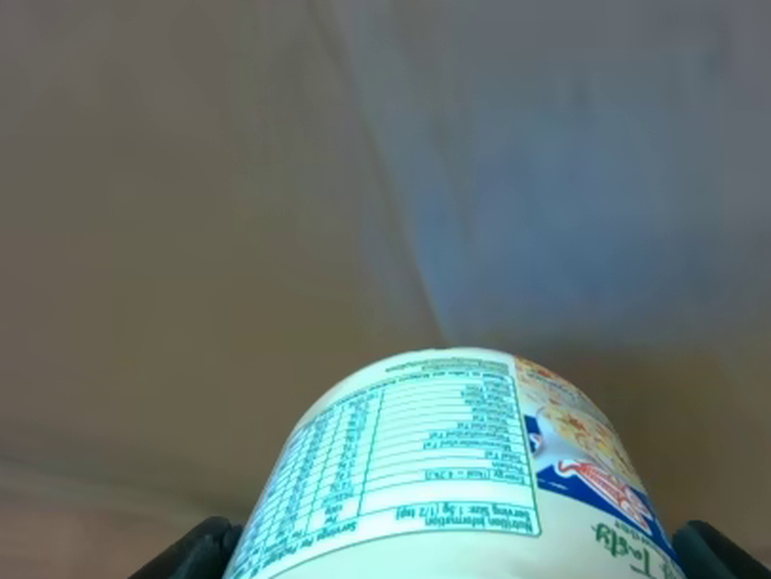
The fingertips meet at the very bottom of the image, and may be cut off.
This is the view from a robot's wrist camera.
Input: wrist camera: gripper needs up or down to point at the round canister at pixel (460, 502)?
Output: up
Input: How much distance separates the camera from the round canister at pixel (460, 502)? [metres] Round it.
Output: 0.07 metres
